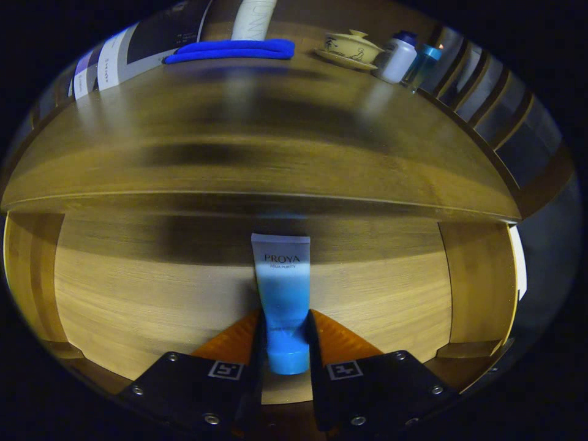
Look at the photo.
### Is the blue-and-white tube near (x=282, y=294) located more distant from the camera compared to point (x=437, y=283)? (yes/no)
no

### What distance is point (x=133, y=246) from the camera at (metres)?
0.136 m

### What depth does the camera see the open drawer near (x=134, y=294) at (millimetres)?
119 mm

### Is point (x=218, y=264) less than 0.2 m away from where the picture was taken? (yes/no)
yes

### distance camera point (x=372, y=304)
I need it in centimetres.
16.2 cm

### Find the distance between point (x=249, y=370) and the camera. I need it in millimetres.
62 mm

